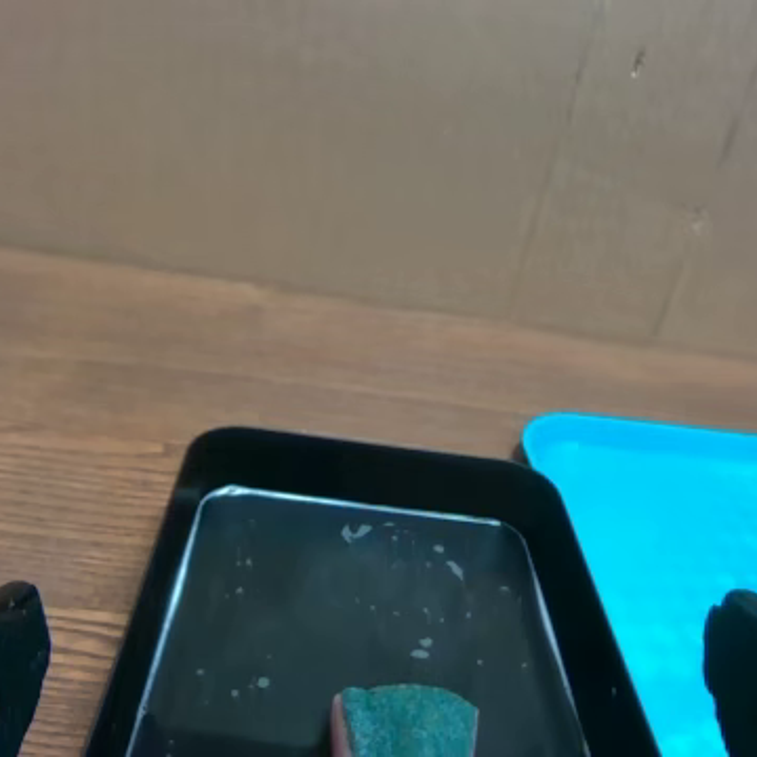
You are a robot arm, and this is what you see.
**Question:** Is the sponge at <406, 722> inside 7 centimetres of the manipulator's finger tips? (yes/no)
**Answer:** no

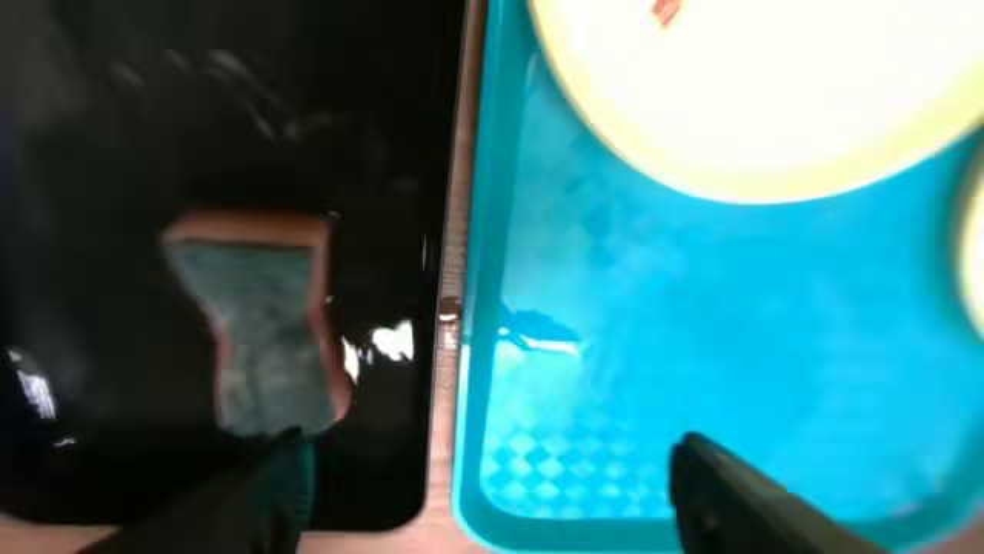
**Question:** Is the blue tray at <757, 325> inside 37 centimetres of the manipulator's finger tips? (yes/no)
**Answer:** yes

